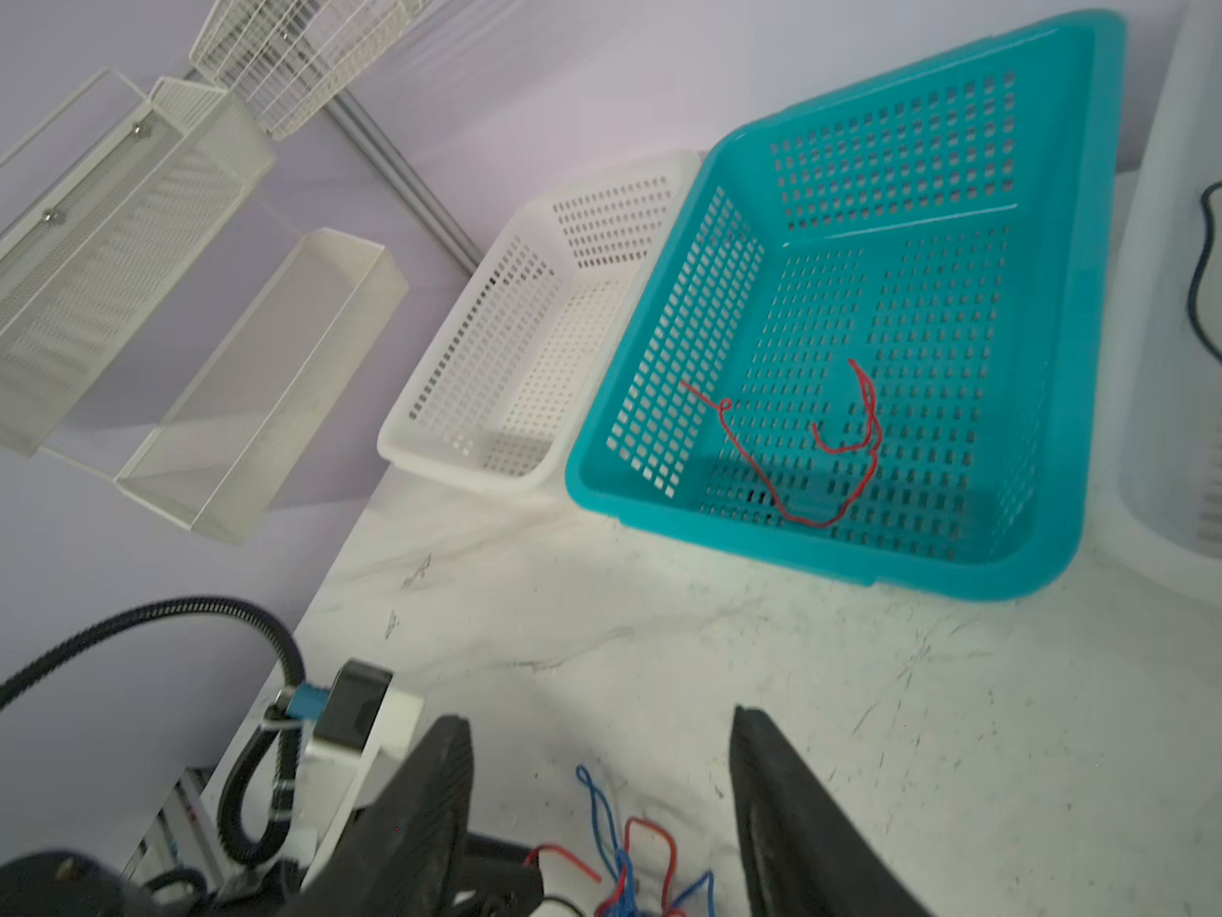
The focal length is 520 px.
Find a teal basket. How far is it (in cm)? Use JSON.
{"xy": [890, 234], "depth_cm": 43.0}
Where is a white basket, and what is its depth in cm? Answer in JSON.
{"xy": [483, 422], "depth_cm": 59.9}
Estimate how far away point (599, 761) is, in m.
0.350
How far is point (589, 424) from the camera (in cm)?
36.8
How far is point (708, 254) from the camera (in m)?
0.440
